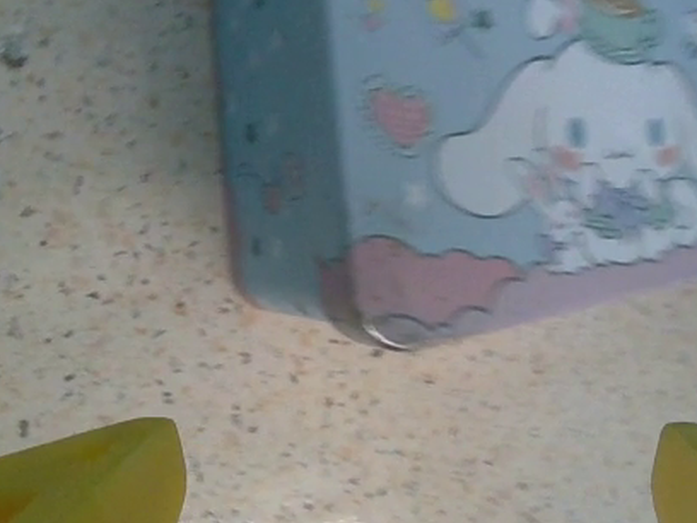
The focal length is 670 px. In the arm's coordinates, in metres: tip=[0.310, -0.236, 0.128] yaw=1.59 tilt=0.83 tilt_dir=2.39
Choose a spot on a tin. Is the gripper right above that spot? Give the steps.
Tin: pixel (545, 58)
Going straight down, the gripper lands at: (171, 363)
Offset right in the picture ≈ 0.067 m
Offset up in the picture ≈ 0.079 m
Picture right, in the arm's axes = (cos(yaw), sin(yaw)) = (cos(1.59), sin(1.59)) = (-0.019, 1.000)
Picture up, in the arm's axes = (-sin(yaw), cos(yaw)) = (-1.000, -0.019)
Move = offset right × picture right + offset up × picture up = 0.067 × (-0.019, 1.000) + 0.079 × (-1.000, -0.019) = (-0.080, 0.065) m
Goal = tip + move = (0.310, -0.236) + (-0.080, 0.065) = (0.230, -0.171) m
Length of the move = √((-0.080)² + 0.065²) = 0.103 m
Lined up (within 0.02 m)? 0.103 ≥ 0.02, so no
